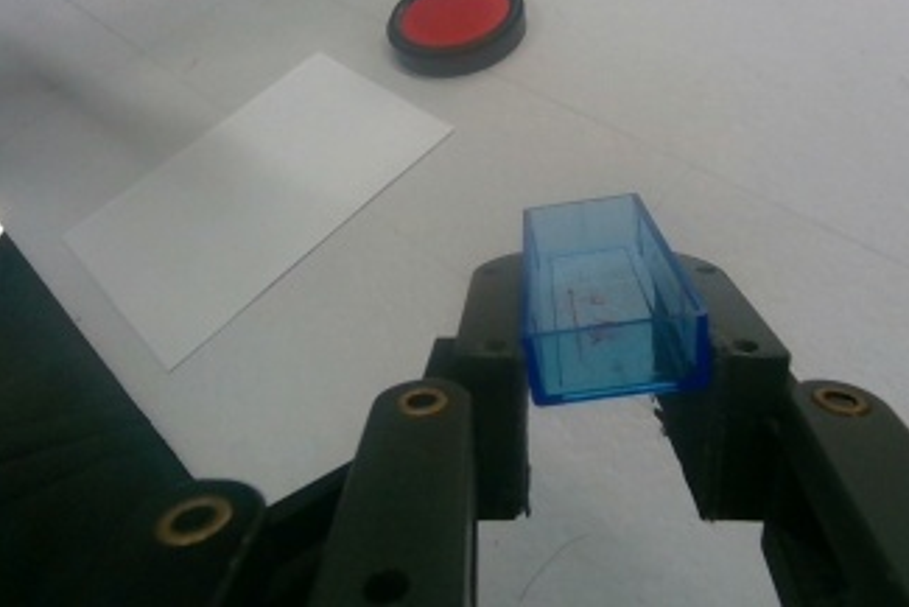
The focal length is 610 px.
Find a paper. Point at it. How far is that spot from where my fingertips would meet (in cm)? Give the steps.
Where the fingertips would meet: pixel (586, 306), depth ≈ 11.2 cm
Paper: pixel (197, 239), depth ≈ 25.3 cm
Ahead = object depth - fingertip depth = 25.3 - 11.2 = 14.1 cm
Right of the fingertips ≈ -15.2 cm
Down from the fingertips ≈ -2.0 cm
Total distance = sqrt(ahead^2 + right^2 + down^2) = sqrt(14.1^2 + (-15.2)^2 + (-2.0)^2) = 20.8 cm
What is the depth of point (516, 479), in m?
0.080
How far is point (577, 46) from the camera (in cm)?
29.0
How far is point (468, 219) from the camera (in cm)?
23.8
